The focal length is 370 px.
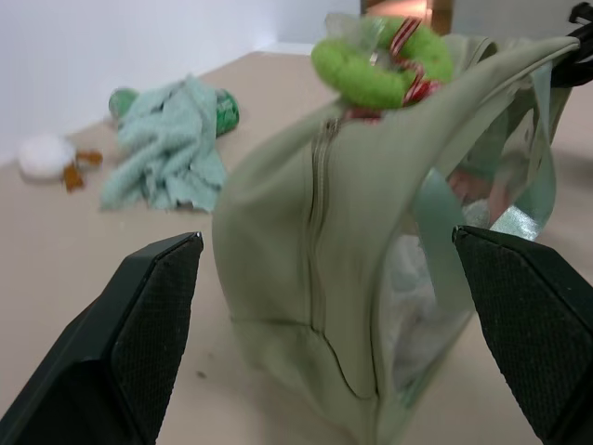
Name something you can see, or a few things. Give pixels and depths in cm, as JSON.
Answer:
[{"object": "pouch", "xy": [306, 277], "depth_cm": 15.3}]

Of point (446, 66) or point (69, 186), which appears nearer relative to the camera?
point (446, 66)

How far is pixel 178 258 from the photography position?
8.8 centimetres

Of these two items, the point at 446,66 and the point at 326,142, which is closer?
the point at 326,142

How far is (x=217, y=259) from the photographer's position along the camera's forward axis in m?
0.162

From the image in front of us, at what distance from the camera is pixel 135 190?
1.328 ft

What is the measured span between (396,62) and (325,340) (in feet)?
0.445

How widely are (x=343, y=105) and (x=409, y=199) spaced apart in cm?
7.1

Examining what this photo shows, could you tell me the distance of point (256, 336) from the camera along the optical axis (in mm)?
177

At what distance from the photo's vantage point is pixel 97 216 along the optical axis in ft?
1.296

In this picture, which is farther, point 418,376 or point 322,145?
point 418,376

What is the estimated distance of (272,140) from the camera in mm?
152

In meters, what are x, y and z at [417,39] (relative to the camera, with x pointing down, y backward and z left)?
(-0.093, -0.185, -0.061)

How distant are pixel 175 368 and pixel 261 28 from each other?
943 millimetres

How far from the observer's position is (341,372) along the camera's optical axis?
15.9 cm

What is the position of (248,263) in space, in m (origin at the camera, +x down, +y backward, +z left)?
(0.017, -0.157, 0.020)

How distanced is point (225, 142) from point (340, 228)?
0.404m

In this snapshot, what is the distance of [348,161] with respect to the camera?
135 millimetres
